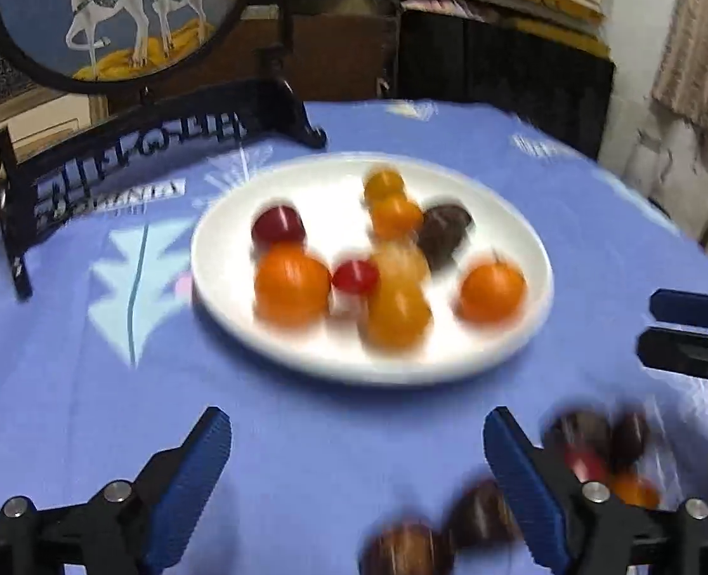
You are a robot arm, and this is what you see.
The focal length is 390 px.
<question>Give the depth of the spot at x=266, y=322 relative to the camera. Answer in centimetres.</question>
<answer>23.3 cm</answer>
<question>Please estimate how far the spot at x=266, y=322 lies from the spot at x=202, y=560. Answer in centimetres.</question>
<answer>14.1 cm</answer>
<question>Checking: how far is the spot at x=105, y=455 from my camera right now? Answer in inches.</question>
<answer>6.6 in</answer>
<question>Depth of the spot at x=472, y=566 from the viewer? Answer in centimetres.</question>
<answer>14.1 cm</answer>
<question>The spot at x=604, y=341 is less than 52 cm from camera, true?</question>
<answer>yes</answer>
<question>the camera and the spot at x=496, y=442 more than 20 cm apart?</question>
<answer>no</answer>
